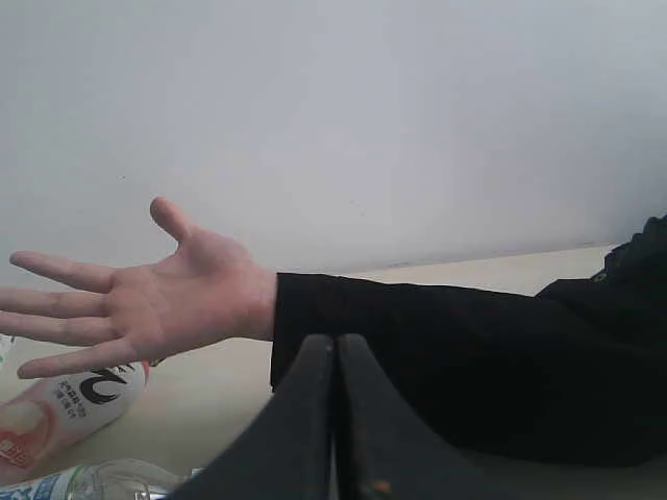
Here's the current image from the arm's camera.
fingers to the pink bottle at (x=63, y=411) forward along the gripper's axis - 241 mm
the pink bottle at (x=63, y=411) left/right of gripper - left
